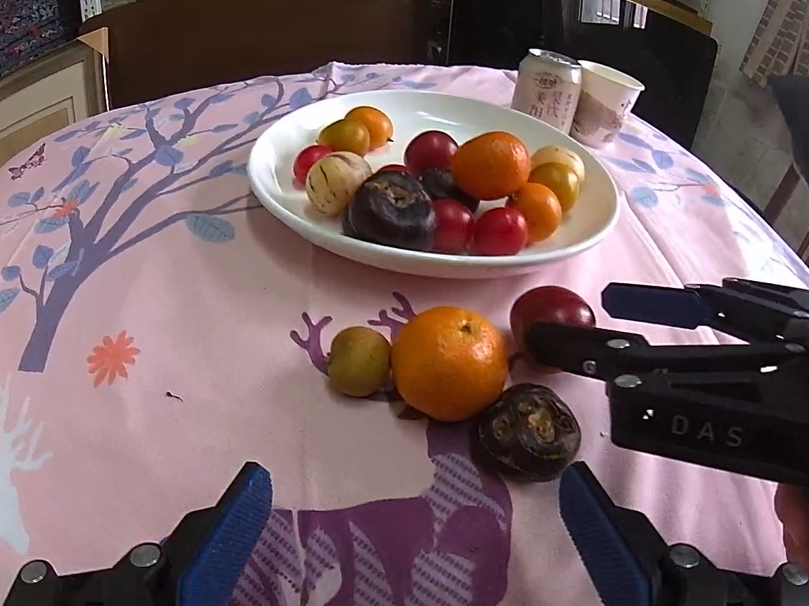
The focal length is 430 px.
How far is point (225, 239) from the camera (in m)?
0.241
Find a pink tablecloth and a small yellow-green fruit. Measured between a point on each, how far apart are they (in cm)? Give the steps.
Pink tablecloth: at (141, 261), depth ≈ 22.4 cm
Small yellow-green fruit: at (359, 362), depth ≈ 17.0 cm
Difference across the image ≈ 16.0 cm
Depth difference = 22.4 − 17.0 = 5.4 cm
Total distance = √(difference across the image² + depth difference²) = √(16.0² + 5.4²) = 16.9 cm
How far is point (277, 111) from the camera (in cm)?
36.8
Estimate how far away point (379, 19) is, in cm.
82.5
